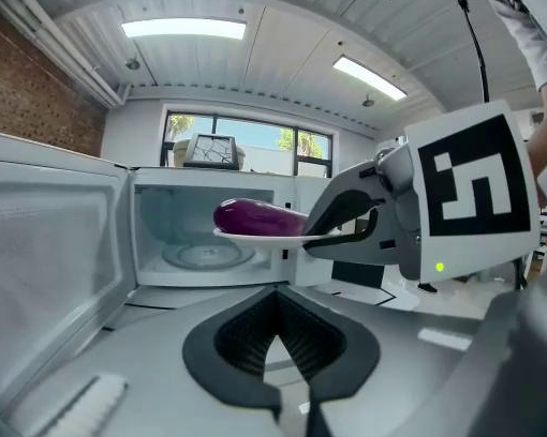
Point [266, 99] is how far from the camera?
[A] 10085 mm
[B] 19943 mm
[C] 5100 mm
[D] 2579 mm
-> [D]
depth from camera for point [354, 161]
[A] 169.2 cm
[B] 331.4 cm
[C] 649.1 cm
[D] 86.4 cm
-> [B]
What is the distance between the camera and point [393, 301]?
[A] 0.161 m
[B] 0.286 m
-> [B]
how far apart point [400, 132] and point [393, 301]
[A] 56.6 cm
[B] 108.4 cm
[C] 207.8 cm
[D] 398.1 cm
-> [D]
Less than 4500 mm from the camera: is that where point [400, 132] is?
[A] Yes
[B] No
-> [A]
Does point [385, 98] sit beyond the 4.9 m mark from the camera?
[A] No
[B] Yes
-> [A]
